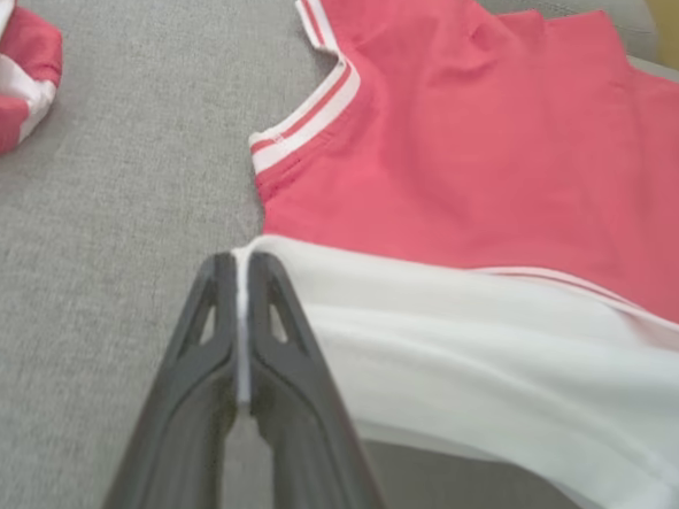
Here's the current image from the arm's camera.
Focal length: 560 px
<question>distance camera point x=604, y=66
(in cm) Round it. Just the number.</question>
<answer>32</answer>
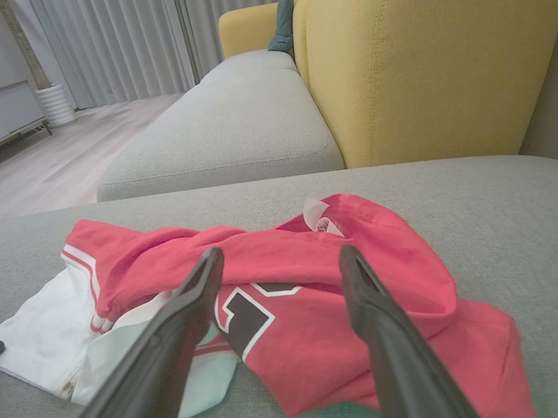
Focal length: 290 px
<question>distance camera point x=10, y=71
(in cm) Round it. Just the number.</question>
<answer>268</answer>
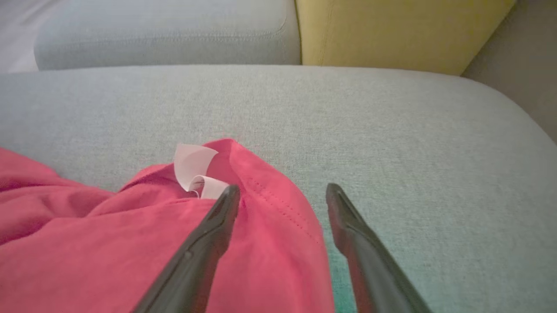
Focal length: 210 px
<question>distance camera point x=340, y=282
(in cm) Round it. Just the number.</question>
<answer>13</answer>
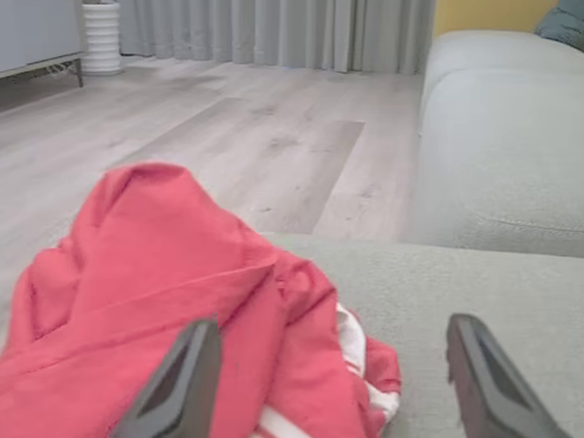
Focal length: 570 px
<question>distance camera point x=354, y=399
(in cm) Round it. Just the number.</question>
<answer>23</answer>
